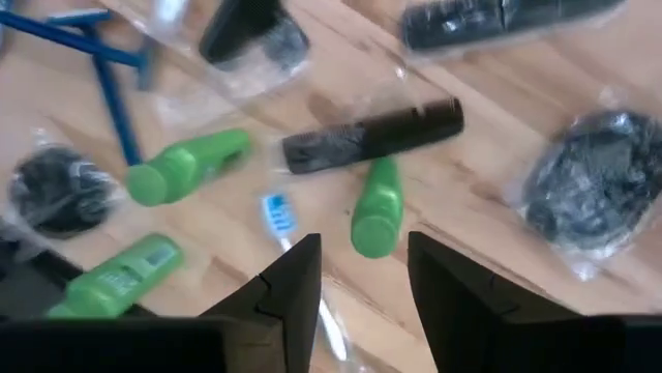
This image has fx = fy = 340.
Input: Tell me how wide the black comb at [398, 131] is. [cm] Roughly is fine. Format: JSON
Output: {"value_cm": 3}
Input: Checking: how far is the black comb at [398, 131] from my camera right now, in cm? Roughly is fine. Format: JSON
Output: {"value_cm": 23}
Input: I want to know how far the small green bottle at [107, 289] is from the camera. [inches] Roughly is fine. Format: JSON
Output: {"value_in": 9}
